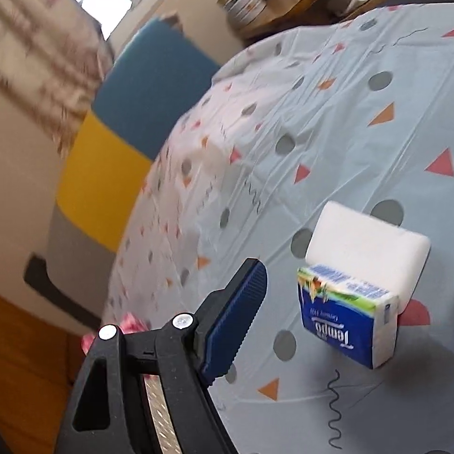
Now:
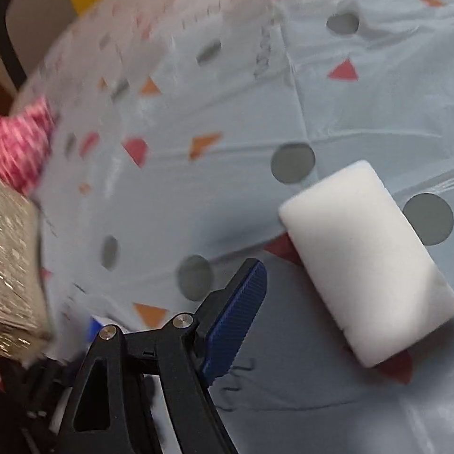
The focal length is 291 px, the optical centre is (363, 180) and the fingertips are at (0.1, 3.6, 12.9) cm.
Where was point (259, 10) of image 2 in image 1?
[235, 172]
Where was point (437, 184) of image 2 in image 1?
[381, 192]
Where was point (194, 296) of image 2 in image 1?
[289, 356]
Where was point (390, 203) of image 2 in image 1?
[359, 214]
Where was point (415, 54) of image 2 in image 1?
[331, 129]
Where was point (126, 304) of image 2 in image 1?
[254, 394]
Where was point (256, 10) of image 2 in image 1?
[234, 174]
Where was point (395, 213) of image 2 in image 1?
[365, 219]
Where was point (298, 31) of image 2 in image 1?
[263, 170]
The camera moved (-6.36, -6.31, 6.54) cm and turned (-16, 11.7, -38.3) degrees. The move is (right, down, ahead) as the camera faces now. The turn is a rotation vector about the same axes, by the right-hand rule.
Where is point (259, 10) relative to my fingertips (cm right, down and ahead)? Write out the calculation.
Match in image 1: (235, 172)
Lens distortion: too large to triangulate
Depth ~ 24.0 cm
Right of the camera ~ -10.3 cm
Down from the camera ~ -17.0 cm
From the fingertips = (right, down, depth) - fingertips = (-10.3, -17.0, 24.0) - (0.1, 3.6, 12.9) = (-10.4, -20.6, 11.1) cm
Would the fingertips close on that exact spot? no
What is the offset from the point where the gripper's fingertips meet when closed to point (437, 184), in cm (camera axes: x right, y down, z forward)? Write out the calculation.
Match in image 1: (381, 192)
Lens distortion: small
Without the rotation = (381, 192) rotated by (16, -11.7, 38.3) degrees = (340, 104)
Parallax in x = 340 - 437 = -97 px
Pixels from centre = 340 - 363 = -23 px
Depth = (focal length * move right - pixels from centre * move ahead) / parallax = (291 * (-6.36) - (-23) * 6.54) / (-97) = (-1850.76 - (-150.42)) / (-97) = -1700.34 / (-97) = 17.5 cm
Right of the camera ~ 4.6 cm
Down from the camera ~ 0.2 cm
From the fingertips = (right, down, depth) - fingertips = (4.6, 0.2, 17.5) - (0.1, 3.6, 12.9) = (4.5, -3.4, 4.6) cm
Would the fingertips close on that exact spot? no
